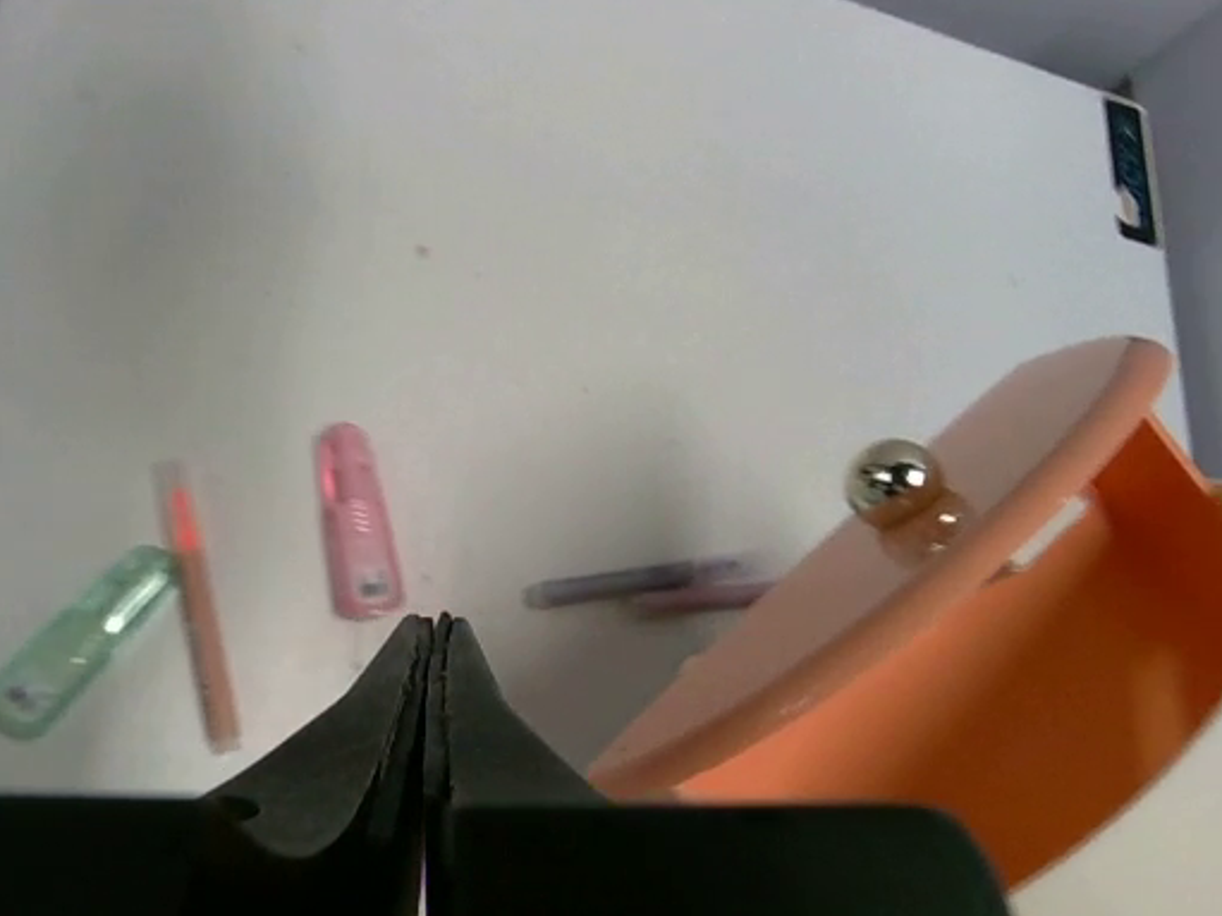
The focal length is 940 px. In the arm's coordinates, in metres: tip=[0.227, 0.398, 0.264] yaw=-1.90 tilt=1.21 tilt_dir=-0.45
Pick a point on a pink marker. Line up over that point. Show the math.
Pink marker: at (359, 534)
Going straight down, the gripper lands at: (266, 752)
Gap right in the picture ≈ 0.031 m
Gap up in the picture ≈ 0.089 m
Picture right, in the arm's axes = (cos(yaw), sin(yaw)) = (cos(-1.90), sin(-1.90)) = (-0.323, -0.946)
Picture up, in the arm's axes = (-sin(yaw), cos(yaw)) = (0.946, -0.323)
Move = gap right · picture right + gap up · picture up = 0.031 · (-0.323, -0.946) + 0.089 · (0.946, -0.323) = (0.074, -0.058) m
Goal = tip + move = (0.227, 0.398) + (0.074, -0.058) = (0.301, 0.340) m
Length of the move = √(0.074² + (-0.058)²) = 0.094 m
Lined up before moving (within 0.02 m)? 0.094 ≥ 0.02, so no
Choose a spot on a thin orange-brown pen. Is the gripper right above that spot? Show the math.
Thin orange-brown pen: at (178, 510)
Going straight down, the gripper lands at: (266, 752)
Gap right in the picture ≈ -0.043 m
Gap up in the picture ≈ 0.095 m
Picture right, in the arm's axes = (cos(yaw), sin(yaw)) = (cos(-1.90), sin(-1.90)) = (-0.323, -0.946)
Picture up, in the arm's axes = (-sin(yaw), cos(yaw)) = (0.946, -0.323)
Move = gap right · picture right + gap up · picture up = -0.043 · (-0.323, -0.946) + 0.095 · (0.946, -0.323) = (0.104, 0.010) m
Goal = tip + move = (0.227, 0.398) + (0.104, 0.010) = (0.331, 0.408) m
Length of the move = √(0.104² + 0.010²) = 0.104 m
Lined up (within 0.02 m)? 0.104 ≥ 0.02, so no
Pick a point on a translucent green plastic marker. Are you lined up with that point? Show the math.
Translucent green plastic marker: at (29, 694)
Going straight down, the gripper lands at: (266, 752)
Gap right in the picture ≈ -0.089 m
Gap up in the picture ≈ 0.017 m
Picture right, in the arm's axes = (cos(yaw), sin(yaw)) = (cos(-1.90), sin(-1.90)) = (-0.323, -0.946)
Picture up, in the arm's axes = (-sin(yaw), cos(yaw)) = (0.946, -0.323)
Move = gap right · picture right + gap up · picture up = -0.089 · (-0.323, -0.946) + 0.017 · (0.946, -0.323) = (0.045, 0.079) m
Goal = tip + move = (0.227, 0.398) + (0.045, 0.079) = (0.272, 0.477) m
Length of the move = √(0.045² + 0.079²) = 0.091 m
Lined up (within 0.02 m)? 0.091 ≥ 0.02, so no
